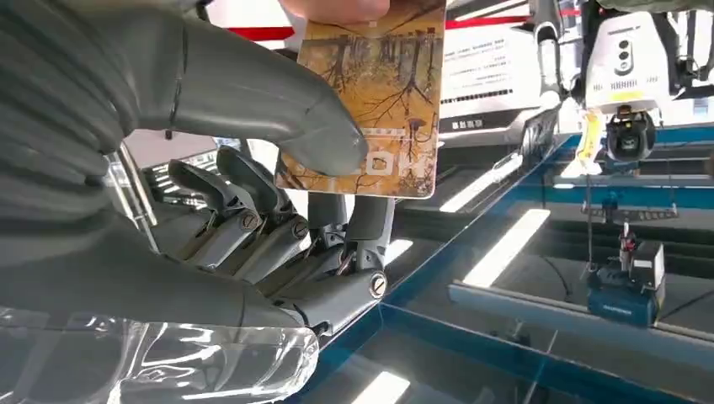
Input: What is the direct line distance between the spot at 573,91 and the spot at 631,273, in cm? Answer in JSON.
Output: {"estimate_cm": 88}
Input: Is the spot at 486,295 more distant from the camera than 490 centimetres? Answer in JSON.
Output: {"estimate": false}
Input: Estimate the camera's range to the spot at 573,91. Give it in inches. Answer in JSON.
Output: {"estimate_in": 63}
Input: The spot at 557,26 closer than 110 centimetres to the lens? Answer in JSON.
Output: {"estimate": false}
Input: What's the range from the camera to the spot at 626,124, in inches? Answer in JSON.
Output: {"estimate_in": 63}
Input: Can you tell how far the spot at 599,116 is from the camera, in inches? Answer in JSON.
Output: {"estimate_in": 61}
